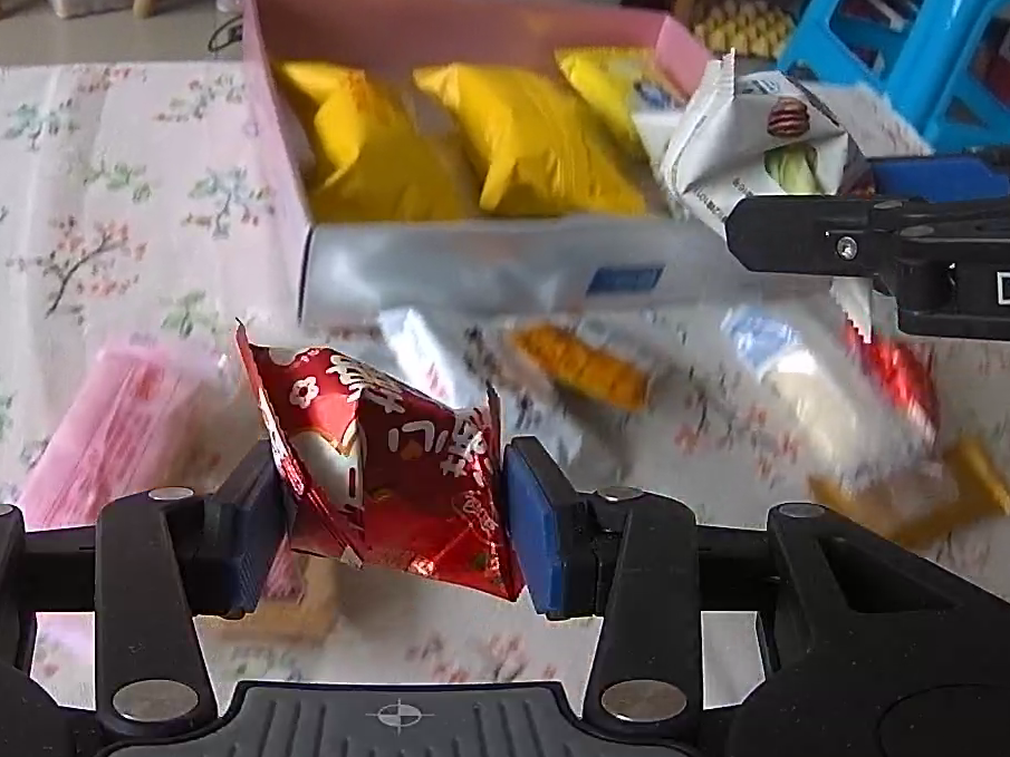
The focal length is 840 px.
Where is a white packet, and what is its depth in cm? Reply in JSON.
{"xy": [815, 411], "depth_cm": 28.0}
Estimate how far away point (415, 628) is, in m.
0.218
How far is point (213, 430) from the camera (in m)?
0.257
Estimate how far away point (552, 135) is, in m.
0.335
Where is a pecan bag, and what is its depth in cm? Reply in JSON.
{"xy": [746, 144], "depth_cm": 19.2}
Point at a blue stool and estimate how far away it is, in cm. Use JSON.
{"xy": [950, 10], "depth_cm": 92.1}
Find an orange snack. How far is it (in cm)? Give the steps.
Position in the image: (577, 365)
Edges: (513, 331), (645, 402)
Size in pixels = √((645 - 513)² + (402 - 331)²) = 150 px
Actual size ≈ 4.9 cm
Depth = focal length · actual size / size in pixels = 840 · 4.9 / 150 = 27.4 cm
